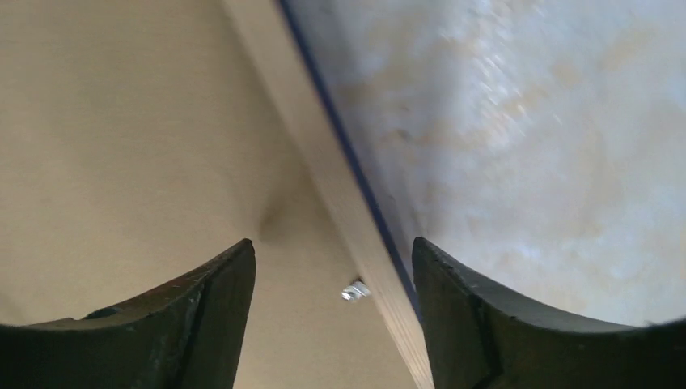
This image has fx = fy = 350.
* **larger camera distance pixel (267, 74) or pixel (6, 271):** Pixel (6, 271)
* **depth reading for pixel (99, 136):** 15 cm
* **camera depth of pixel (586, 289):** 16 cm
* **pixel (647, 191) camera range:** 14 cm
